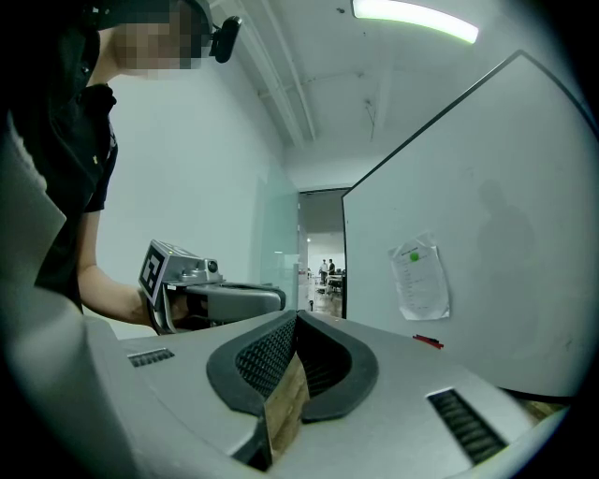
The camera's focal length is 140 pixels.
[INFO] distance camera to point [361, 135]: 205 cm
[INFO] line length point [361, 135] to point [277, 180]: 181 cm
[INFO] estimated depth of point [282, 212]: 165 cm
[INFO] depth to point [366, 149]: 197 cm
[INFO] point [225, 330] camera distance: 7 cm
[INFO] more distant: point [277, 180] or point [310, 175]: point [310, 175]
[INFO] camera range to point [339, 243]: 283 cm
